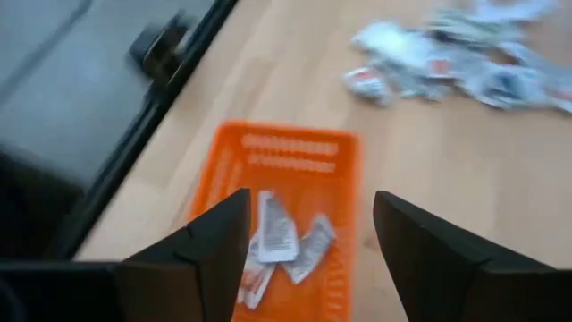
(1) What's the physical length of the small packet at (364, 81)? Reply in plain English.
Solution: I make the small packet at (364, 81) about 0.051 m.
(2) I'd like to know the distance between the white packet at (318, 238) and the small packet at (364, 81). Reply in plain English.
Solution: Around 0.169 m.
